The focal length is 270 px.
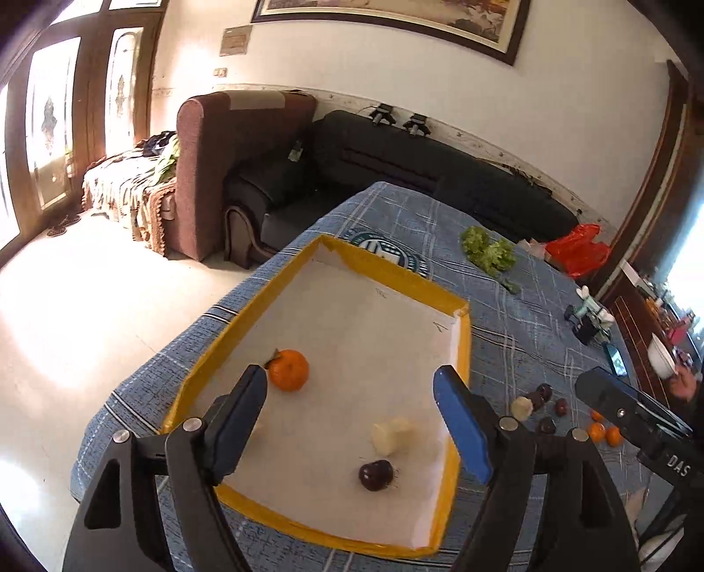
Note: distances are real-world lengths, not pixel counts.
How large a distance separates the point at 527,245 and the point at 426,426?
119.0cm

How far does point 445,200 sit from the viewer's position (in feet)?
4.49

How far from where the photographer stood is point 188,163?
0.96 metres

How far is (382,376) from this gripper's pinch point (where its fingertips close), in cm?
16.1

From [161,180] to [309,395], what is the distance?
1622 mm

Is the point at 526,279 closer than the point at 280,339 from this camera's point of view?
No

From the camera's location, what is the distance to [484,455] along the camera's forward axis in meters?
0.06

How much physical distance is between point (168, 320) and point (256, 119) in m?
1.07

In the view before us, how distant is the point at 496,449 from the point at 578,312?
65.7 cm

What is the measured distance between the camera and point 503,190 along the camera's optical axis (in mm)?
1295

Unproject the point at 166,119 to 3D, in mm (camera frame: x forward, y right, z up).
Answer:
(1852, -1906, 1826)

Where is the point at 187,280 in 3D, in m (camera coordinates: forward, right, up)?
(1.270, -0.881, 0.086)

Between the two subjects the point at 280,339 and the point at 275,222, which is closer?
the point at 280,339

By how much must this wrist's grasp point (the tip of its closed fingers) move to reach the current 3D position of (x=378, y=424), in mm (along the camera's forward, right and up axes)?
(84, 24, -75)

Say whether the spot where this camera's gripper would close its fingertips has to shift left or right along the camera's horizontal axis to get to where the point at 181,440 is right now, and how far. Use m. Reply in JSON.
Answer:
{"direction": "left", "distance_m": 0.050}

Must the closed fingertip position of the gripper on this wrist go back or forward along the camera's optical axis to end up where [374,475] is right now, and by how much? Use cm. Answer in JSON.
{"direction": "forward", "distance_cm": 5.2}

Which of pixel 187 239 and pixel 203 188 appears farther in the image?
pixel 187 239

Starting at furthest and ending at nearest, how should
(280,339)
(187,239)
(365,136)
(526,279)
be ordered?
(365,136) > (187,239) > (526,279) > (280,339)

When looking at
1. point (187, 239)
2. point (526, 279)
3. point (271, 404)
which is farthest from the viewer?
point (187, 239)

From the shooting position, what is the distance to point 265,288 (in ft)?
0.87

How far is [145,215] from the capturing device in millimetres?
1192

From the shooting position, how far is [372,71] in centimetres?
128.3

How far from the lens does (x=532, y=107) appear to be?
3.515 feet

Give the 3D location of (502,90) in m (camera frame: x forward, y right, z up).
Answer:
(1.091, 0.915, 1.246)

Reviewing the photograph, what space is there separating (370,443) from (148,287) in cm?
145.8

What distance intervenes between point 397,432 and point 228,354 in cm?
16.8

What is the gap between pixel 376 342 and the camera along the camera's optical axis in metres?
0.31
